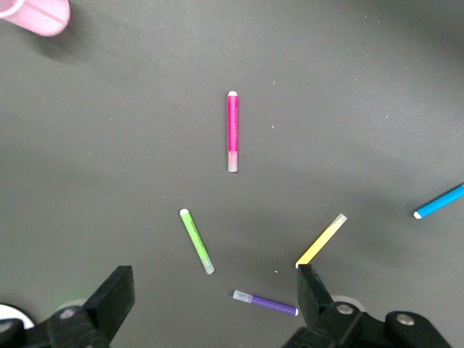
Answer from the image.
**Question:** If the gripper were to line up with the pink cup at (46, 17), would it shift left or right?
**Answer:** left

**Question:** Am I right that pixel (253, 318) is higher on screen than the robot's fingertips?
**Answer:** no

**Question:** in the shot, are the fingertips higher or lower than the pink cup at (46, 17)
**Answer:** lower

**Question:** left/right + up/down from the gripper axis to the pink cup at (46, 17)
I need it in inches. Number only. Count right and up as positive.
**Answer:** [-10.1, 10.5]

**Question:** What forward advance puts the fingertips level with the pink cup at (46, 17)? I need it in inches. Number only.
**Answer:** 10.0

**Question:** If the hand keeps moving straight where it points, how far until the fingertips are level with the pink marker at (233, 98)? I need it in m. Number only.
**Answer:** 0.307

